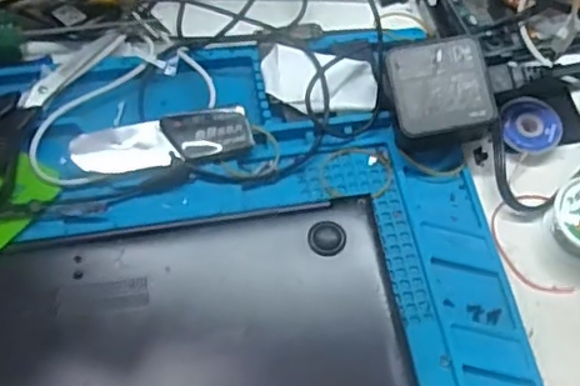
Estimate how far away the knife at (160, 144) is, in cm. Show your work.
Edge pixels: (69, 158), (250, 124)
Physical span across the line of sight ≈ 11.7 cm
Span in pixels = sqrt((250 - 69)^2 + (158 - 124)^2) = 184 px
Focal length ≈ 720 px
Distance from the camera = focal length * physical span / span in pixels = 720 * 11.7 / 184 = 45.8 cm
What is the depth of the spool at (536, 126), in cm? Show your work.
Edge pixels: (502, 125), (563, 125)
Physical span across the line of sight ≈ 4.3 cm
Span in pixels = 563 - 502 = 61 px
Distance from the camera = focal length * physical span / span in pixels = 720 * 4.3 / 61 = 50.8 cm
